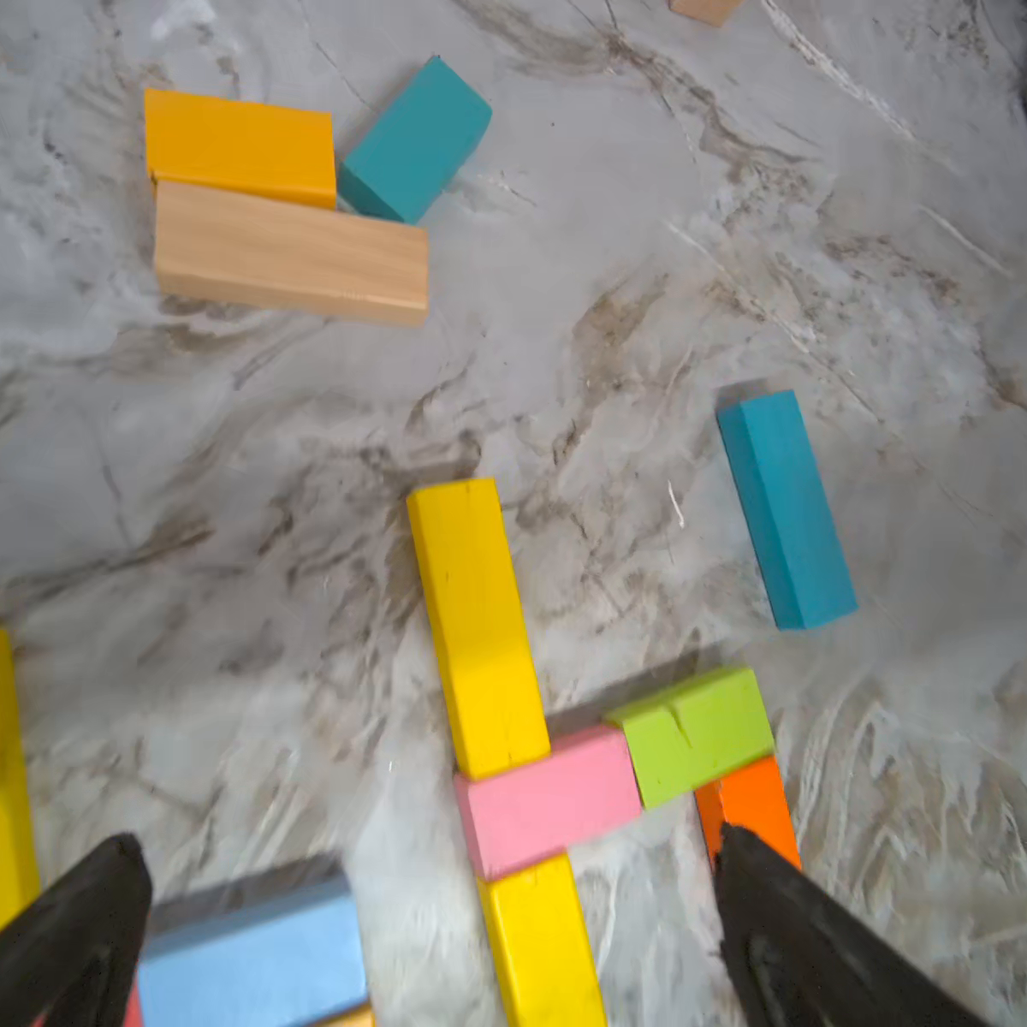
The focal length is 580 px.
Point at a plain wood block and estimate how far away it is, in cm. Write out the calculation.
Location: (241, 247)
Edges: (155, 235), (427, 280)
Apparent size = √((427 − 155)² + (280 − 235)²) = 276 px
Physical size ≈ 8.7 cm
Depth = focal length × physical size / apparent size = 580 × 8.7 / 276 = 18.3 cm
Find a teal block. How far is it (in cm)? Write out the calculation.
Location: (424, 137)
Edges: (360, 213), (469, 86)
Apparent size = √((469 − 360)² + (213 − 86)²) = 167 px
Physical size ≈ 6.3 cm
Depth = focal length × physical size / apparent size = 580 × 6.3 / 167 = 21.9 cm
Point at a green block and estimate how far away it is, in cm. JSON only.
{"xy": [697, 729], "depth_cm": 20.6}
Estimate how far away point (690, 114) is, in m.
0.260
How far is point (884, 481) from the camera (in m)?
0.264
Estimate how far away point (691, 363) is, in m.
0.244
